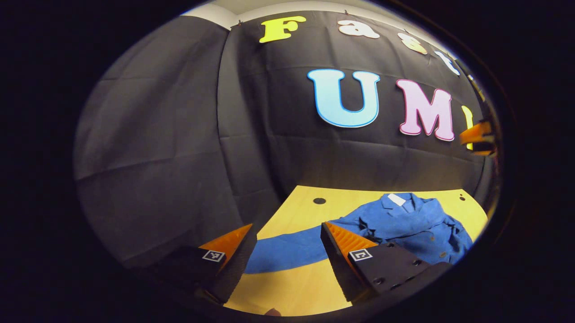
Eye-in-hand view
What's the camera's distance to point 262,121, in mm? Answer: around 625 millimeters
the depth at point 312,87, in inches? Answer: around 19.9 inches
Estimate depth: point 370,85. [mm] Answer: around 428 millimeters
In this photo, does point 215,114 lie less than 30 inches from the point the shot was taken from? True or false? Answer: true
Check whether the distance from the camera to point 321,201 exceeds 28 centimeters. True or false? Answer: true
